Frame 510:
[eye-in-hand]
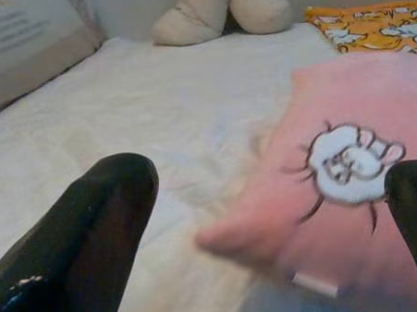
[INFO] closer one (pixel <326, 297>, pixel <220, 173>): Pixel <326, 297>.
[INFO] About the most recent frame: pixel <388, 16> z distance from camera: 1181 mm.
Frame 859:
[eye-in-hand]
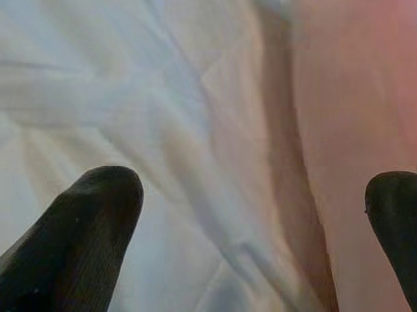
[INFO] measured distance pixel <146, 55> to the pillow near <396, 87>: 157 mm.
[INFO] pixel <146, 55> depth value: 250 mm.
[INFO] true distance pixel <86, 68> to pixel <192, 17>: 114 mm.
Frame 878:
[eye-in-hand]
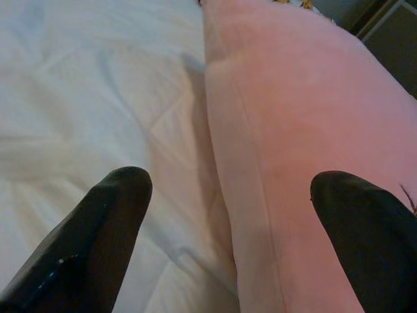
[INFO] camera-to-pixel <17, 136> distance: 209 mm.
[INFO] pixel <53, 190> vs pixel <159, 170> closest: Pixel <53, 190>.
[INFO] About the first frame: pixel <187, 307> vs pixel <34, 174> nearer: Pixel <187, 307>.
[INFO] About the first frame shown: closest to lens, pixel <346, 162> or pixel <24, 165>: Pixel <346, 162>.
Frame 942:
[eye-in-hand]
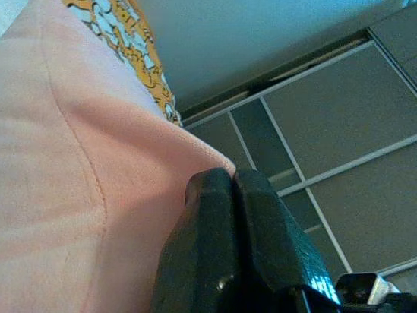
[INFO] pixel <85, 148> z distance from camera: 112 mm.
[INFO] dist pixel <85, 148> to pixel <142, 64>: 883 mm.
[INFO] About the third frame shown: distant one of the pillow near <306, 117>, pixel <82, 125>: Pixel <82, 125>.
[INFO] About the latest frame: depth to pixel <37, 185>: 99 mm.
